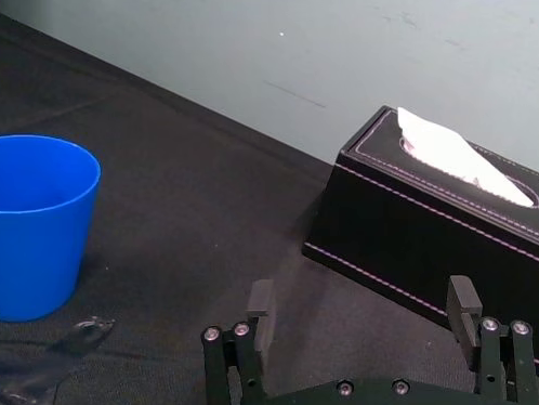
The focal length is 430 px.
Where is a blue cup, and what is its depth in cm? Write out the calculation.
Position in the image: (40, 179)
Endpoints: (42, 136), (42, 315)
Size in the image = 315 − 136 = 179 px
True size ≈ 9.5 cm
Distance = focal length × true size ÷ size in the image = 430 × 9.5 ÷ 179 = 22.8 cm
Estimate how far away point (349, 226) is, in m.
0.307
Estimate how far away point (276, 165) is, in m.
0.429
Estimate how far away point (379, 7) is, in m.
0.638
